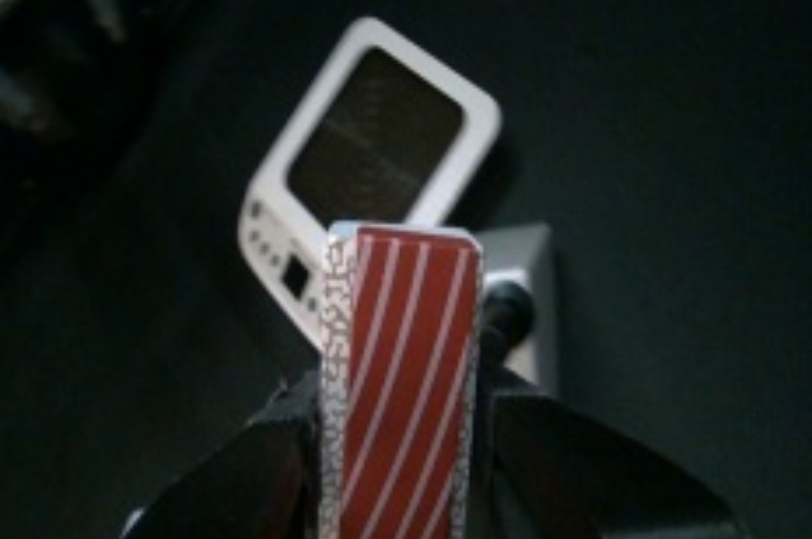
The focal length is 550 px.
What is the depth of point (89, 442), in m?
0.51
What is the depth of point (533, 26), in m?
0.42
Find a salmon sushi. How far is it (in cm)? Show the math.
Pixel: (404, 432)
Edges: (325, 436), (472, 440)
Apparent span = √((472 − 325)² + (440 − 436)²) = 147 px
Physical span ≈ 3.1 cm
Distance from the camera = focal length × physical span / apparent span = 550 × 3.1 / 147 = 11.6 cm
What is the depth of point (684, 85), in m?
0.36
